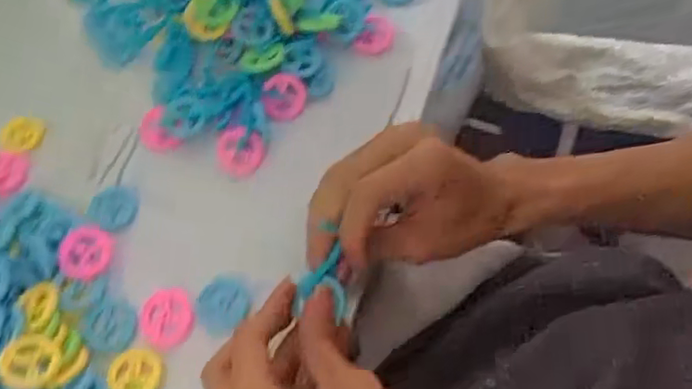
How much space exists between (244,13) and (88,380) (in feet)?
0.813

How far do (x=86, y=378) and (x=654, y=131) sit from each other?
1.447 feet

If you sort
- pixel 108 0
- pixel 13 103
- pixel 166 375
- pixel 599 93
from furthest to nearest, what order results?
pixel 13 103, pixel 599 93, pixel 108 0, pixel 166 375

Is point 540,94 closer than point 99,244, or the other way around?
point 99,244

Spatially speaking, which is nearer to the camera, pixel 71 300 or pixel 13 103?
pixel 71 300

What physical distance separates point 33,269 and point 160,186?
0.292ft

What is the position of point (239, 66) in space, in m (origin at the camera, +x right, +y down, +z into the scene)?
(-0.074, -0.088, 0.396)

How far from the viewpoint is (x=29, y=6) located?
0.625 metres

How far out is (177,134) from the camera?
386 millimetres

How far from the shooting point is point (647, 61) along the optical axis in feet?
1.559

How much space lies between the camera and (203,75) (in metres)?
0.392

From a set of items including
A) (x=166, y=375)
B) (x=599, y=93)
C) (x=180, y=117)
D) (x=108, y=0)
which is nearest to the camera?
(x=166, y=375)

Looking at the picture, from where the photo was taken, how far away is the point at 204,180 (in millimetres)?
379

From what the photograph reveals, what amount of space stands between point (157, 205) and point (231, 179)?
5.0 centimetres

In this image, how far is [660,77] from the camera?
476mm

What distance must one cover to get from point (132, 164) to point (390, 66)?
0.196 metres

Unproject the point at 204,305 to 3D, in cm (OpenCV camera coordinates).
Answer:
(-8.3, 6.3, 34.2)

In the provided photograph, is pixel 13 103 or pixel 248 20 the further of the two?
pixel 13 103

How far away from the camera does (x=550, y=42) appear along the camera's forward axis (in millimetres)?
488

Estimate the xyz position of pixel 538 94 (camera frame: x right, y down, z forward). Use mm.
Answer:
(153, -82, 503)

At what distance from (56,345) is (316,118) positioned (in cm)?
21.3

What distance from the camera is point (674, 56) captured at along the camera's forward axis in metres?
0.473

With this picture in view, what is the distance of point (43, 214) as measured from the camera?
346 mm
